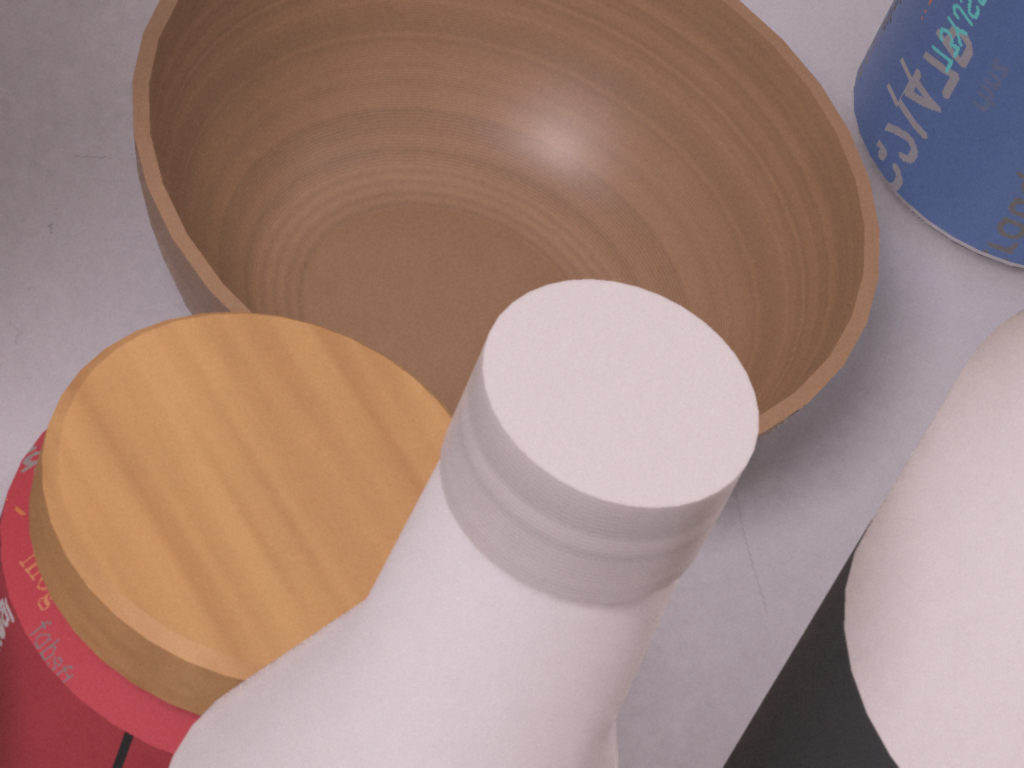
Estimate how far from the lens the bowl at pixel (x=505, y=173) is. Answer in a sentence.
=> In this image, the depth of the bowl at pixel (x=505, y=173) is roughly 694 millimeters.
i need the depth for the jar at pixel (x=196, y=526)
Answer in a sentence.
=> Looking through the camera, the jar at pixel (x=196, y=526) is about 500 millimeters away.
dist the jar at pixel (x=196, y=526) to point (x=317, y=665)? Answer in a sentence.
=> The jar at pixel (x=196, y=526) and point (x=317, y=665) are 102 millimeters apart.
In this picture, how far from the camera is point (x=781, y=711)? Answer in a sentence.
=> Along the camera's viewing axis, point (x=781, y=711) is 476 millimeters out.
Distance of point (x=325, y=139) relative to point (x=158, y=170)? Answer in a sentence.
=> As the crow flies, point (x=158, y=170) to point (x=325, y=139) is 78 millimeters.
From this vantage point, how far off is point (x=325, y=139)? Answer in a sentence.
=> Looking through the camera, point (x=325, y=139) is about 682 millimeters away.
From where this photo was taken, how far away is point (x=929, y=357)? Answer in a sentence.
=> From the lens, point (x=929, y=357) is about 706 millimeters away.
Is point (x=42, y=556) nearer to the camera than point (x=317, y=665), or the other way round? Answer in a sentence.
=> Of point (x=317, y=665) and point (x=42, y=556), the one in front from the camera's view is point (x=317, y=665).
